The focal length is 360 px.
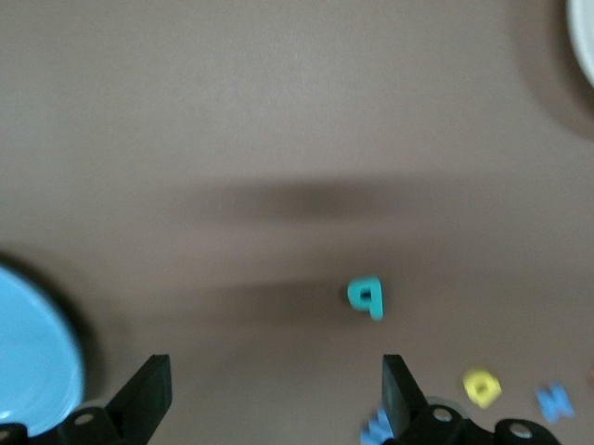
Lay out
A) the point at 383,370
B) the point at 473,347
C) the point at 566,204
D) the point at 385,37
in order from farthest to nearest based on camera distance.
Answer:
the point at 473,347, the point at 566,204, the point at 385,37, the point at 383,370

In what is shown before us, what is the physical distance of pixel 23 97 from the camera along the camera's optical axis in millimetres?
254

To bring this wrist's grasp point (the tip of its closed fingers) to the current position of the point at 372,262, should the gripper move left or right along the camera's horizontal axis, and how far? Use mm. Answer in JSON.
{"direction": "right", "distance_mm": 68}

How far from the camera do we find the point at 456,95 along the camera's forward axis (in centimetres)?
25.8

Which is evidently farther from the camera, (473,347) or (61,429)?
(473,347)

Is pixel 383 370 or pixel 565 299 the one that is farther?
pixel 565 299

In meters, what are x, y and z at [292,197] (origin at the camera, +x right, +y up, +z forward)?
(-0.005, 0.022, 0.272)

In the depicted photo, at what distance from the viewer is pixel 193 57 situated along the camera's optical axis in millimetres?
250

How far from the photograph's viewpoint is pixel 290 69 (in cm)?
25.3

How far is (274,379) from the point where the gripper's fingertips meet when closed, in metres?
0.158

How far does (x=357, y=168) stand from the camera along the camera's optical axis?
268 millimetres

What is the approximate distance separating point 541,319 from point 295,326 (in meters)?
0.205

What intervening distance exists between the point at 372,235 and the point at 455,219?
0.213ft

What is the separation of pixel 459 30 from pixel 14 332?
407mm

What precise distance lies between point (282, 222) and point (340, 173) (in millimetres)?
57

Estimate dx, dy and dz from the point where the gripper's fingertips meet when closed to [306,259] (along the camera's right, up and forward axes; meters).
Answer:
(0.016, 0.037, 0.119)

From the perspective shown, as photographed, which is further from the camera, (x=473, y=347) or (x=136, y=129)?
(x=473, y=347)

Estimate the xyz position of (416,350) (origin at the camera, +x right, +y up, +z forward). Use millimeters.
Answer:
(98, -105, 301)

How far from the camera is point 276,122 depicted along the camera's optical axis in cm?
26.0

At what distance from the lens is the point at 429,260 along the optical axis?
284mm

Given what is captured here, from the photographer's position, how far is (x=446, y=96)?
25.8cm

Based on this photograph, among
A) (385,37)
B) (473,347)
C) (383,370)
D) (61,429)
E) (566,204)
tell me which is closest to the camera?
(61,429)

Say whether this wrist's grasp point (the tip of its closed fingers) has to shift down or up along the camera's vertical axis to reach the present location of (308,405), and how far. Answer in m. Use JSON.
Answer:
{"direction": "down", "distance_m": 0.094}

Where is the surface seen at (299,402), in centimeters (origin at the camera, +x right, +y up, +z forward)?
(-0.1, -15.3, 31.1)

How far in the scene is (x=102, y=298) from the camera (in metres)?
0.287

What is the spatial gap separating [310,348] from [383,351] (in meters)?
0.062

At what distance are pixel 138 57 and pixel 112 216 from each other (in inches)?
4.63
